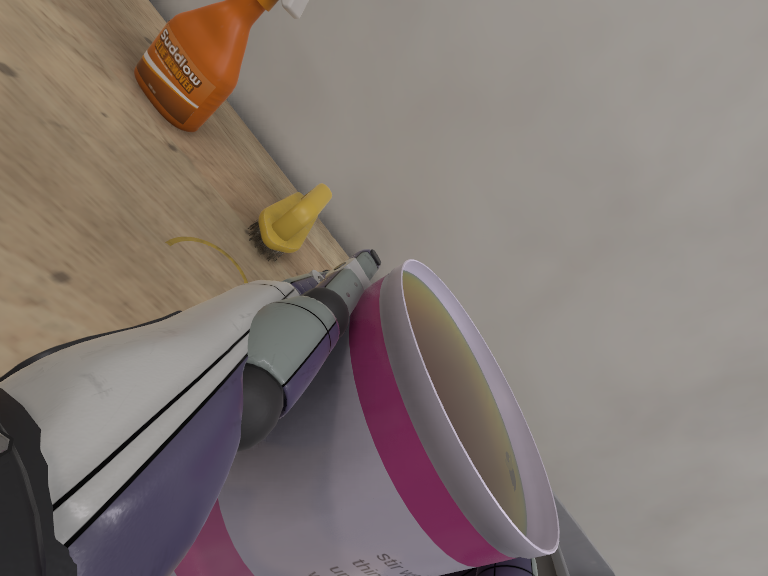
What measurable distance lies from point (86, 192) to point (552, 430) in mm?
916

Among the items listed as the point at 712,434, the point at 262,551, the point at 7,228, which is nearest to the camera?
the point at 262,551

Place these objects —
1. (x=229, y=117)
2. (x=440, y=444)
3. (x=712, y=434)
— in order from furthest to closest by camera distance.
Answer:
(x=712, y=434) > (x=229, y=117) > (x=440, y=444)

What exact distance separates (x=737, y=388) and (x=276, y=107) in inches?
41.10

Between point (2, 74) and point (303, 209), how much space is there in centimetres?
24.1

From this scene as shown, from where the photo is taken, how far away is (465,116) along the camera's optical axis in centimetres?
48.3

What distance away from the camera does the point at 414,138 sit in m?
0.504

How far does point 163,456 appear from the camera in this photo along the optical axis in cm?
4.9

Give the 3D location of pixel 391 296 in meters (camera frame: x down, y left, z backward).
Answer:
(0.003, -0.003, -0.117)

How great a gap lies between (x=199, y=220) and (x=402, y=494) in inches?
13.03

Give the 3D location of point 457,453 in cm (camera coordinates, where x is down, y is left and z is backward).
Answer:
(4.7, -2.1, -8.7)

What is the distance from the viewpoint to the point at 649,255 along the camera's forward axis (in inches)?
21.39

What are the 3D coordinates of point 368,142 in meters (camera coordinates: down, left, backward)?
(-0.241, 0.026, -0.515)

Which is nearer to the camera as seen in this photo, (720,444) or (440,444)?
(440,444)

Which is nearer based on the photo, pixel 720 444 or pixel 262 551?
pixel 262 551

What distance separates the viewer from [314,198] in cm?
38.8

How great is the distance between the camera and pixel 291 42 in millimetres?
466

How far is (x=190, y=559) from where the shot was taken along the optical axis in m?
0.131

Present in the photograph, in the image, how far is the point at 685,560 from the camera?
3.003ft

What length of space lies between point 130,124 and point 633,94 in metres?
0.639

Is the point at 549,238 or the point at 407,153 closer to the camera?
the point at 407,153

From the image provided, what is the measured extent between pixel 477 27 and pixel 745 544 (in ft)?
4.714

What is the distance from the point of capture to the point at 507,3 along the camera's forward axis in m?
0.419
